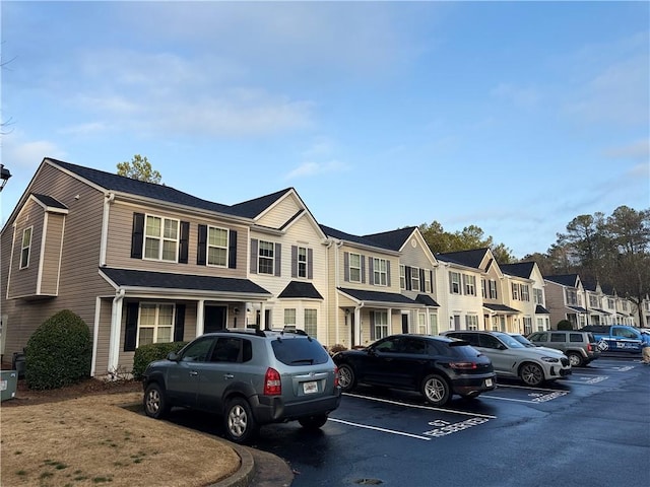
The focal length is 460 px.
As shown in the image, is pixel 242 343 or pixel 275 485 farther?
pixel 242 343

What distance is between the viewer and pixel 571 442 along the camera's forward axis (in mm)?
7781

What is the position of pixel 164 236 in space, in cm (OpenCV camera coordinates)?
(-595, -24, 1697)

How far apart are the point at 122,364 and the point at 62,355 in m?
2.03

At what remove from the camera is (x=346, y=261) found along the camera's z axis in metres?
25.8

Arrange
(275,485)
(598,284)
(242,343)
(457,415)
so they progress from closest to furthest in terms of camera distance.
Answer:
(275,485) → (242,343) → (457,415) → (598,284)

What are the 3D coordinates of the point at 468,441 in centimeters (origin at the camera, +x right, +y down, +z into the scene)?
(243, 335, 775)

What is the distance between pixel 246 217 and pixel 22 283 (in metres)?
9.01

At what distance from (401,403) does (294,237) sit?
13.0 meters

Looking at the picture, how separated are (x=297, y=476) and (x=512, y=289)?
44.8 metres

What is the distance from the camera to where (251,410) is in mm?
7383

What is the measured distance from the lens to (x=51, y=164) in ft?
61.7

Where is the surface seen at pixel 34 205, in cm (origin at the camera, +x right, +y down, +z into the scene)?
(-1168, -153, 1842)

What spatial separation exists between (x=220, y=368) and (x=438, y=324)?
27.2 metres

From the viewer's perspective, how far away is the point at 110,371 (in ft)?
46.7

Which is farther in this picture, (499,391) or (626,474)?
(499,391)

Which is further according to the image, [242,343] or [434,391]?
[434,391]

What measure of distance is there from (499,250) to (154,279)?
6847 centimetres

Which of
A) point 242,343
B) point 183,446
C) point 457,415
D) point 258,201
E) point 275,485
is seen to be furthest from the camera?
point 258,201

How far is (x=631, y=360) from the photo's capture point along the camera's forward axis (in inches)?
1053

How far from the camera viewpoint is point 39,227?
17609 millimetres

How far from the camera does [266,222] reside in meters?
22.0

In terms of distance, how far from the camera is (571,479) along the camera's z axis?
19.4 feet
